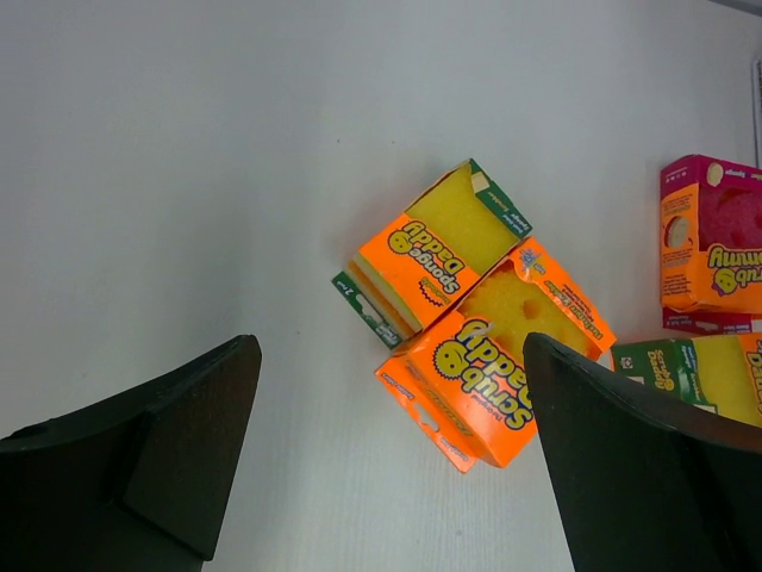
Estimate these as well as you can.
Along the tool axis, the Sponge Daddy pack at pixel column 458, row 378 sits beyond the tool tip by 3 in.
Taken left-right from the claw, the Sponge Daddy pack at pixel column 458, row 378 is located 2 in right.
